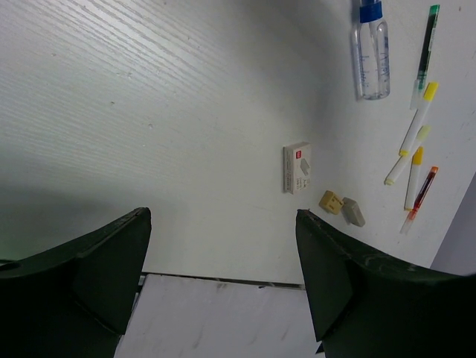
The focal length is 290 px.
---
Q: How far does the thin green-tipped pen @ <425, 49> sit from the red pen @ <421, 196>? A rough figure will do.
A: roughly 27 centimetres
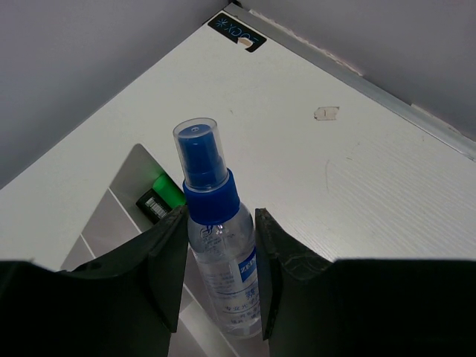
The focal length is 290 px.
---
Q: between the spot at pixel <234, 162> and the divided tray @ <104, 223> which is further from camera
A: The more distant is the spot at pixel <234, 162>.
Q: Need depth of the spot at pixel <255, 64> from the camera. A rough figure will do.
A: Depth: 43 centimetres.
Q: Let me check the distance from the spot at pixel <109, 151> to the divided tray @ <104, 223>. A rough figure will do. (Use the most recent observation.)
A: Around 18 centimetres.
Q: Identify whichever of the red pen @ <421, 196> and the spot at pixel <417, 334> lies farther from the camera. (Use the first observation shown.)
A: Looks like the red pen @ <421, 196>.
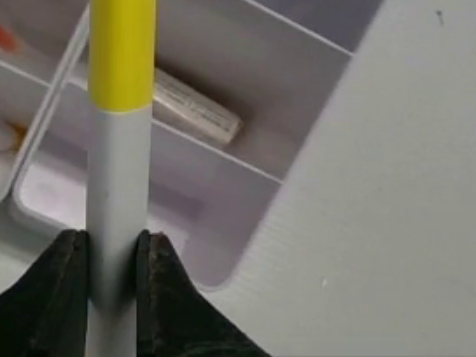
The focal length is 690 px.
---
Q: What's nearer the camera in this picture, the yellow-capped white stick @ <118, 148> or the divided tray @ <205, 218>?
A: The yellow-capped white stick, by the look of it.
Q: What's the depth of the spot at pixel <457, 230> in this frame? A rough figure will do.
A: It's 41 centimetres away.
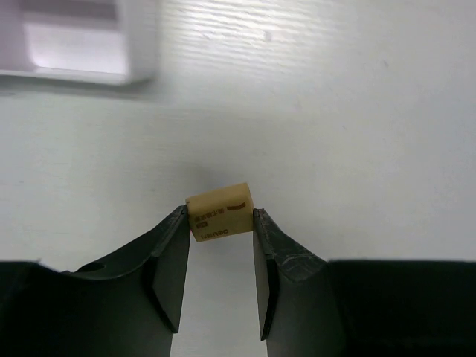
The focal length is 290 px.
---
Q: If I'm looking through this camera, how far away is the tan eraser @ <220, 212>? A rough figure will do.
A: I'd say 14 centimetres.
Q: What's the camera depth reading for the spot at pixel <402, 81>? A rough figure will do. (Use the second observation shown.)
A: Estimated at 36 centimetres.
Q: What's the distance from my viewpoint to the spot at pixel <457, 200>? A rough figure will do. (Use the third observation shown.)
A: The depth is 41 centimetres.
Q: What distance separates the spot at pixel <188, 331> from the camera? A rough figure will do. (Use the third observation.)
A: That's 9 centimetres.
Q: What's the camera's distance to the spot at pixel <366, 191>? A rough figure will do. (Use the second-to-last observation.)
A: Around 39 centimetres.
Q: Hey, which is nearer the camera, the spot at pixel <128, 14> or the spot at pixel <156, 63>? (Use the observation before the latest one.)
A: The closer one is the spot at pixel <128, 14>.
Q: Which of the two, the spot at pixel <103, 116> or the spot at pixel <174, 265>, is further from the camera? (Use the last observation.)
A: The spot at pixel <103, 116> is further away.
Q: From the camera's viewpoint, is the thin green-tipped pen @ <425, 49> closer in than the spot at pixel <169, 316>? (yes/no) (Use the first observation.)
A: no
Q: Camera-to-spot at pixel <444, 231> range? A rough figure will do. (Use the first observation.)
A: Roughly 70 centimetres from the viewpoint.
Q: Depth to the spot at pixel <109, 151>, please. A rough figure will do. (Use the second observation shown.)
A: Depth: 42 centimetres.
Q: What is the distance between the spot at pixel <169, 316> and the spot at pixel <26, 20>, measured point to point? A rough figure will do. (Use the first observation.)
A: About 29 centimetres, straight-line.
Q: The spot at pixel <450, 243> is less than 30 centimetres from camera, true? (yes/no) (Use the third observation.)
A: no
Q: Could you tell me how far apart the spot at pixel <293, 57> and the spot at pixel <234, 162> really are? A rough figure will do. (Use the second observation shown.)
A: Close to 18 centimetres.
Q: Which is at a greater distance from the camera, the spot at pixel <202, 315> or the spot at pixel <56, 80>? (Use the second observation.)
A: The spot at pixel <56, 80>, it's more distant.
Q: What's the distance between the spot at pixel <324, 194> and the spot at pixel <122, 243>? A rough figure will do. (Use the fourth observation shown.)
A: Just about 18 centimetres.
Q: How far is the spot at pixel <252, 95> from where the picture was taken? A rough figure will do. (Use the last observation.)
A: 22 centimetres or so.
